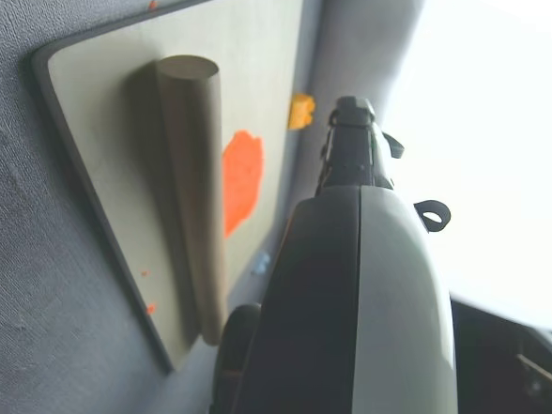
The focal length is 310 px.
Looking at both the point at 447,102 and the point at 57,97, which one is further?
the point at 447,102

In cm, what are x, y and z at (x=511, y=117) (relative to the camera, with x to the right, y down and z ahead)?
(28.0, -10.7, 33.4)

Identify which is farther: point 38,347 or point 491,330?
point 491,330

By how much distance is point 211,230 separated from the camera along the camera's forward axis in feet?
0.66

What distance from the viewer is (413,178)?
1.413 feet

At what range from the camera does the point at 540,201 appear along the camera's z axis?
0.38 m

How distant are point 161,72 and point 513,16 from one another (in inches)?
13.77

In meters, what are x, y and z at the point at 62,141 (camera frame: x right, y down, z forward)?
(-0.079, -0.024, 0.119)

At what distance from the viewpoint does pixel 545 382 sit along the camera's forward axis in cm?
38.0

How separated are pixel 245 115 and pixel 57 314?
0.17 meters

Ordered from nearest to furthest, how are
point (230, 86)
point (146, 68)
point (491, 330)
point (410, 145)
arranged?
point (146, 68), point (230, 86), point (410, 145), point (491, 330)

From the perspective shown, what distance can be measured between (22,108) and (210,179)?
0.277ft

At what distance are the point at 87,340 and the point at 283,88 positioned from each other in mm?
247

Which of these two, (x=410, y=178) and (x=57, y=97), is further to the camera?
(x=410, y=178)

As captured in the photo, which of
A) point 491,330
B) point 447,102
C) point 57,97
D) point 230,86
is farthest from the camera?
point 491,330

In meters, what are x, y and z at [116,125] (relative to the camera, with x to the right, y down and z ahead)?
(-0.065, -0.034, 0.131)

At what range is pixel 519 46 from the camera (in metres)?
0.29

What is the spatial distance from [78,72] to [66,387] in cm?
15.9

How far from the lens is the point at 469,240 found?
18.02 inches

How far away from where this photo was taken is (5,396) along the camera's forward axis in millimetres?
130

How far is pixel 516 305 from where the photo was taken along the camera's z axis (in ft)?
1.64

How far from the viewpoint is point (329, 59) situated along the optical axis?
36.5 cm

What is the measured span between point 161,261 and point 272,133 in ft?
0.55
